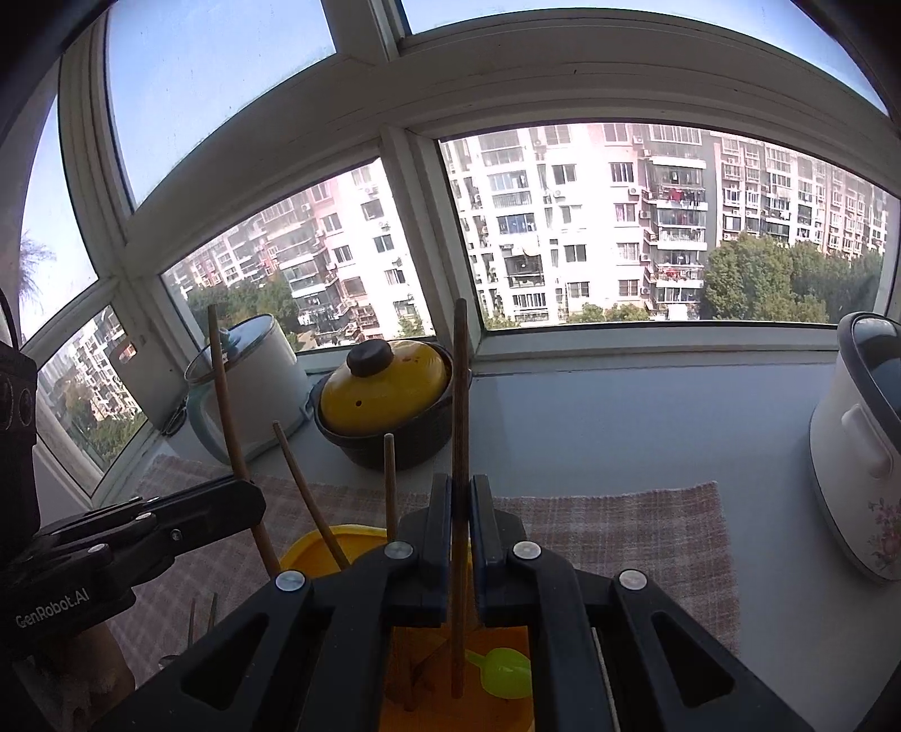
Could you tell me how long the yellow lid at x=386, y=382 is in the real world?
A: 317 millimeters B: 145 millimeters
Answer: B
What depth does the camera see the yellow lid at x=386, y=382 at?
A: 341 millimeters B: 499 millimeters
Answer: A
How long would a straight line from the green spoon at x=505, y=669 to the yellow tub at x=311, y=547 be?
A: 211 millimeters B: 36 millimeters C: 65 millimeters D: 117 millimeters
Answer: D
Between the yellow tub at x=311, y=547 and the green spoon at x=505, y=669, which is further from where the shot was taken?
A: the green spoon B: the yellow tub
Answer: B
